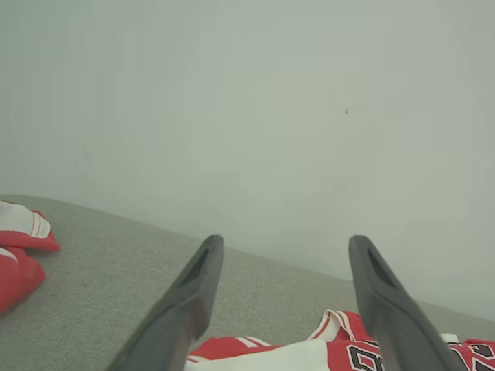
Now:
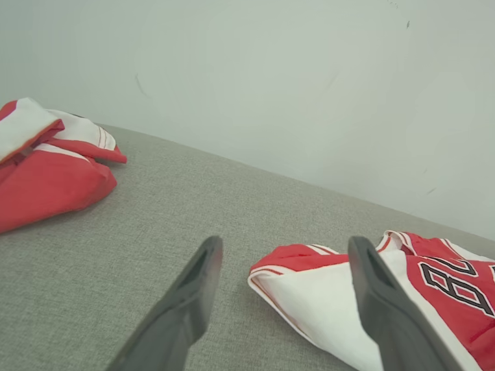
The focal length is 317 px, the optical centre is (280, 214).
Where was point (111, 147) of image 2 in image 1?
[45, 234]
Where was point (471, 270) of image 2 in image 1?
hidden
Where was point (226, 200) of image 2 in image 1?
[163, 287]
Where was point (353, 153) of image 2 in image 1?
[300, 222]
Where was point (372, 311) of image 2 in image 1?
on the gripper
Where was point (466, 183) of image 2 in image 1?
[405, 248]
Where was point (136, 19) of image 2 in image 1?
[86, 96]
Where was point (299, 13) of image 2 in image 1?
[245, 98]
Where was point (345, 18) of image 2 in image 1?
[287, 103]
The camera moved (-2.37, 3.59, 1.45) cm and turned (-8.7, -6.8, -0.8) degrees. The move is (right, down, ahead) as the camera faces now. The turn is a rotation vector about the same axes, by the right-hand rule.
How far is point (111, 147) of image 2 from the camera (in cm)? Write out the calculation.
Match in image 1: (45, 234)
Lens distortion: too large to triangulate
Estimated depth ≈ 31.9 cm
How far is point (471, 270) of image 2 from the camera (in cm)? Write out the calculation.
Match in image 1: hidden, so can't triangulate
Estimated depth ≈ 27.1 cm
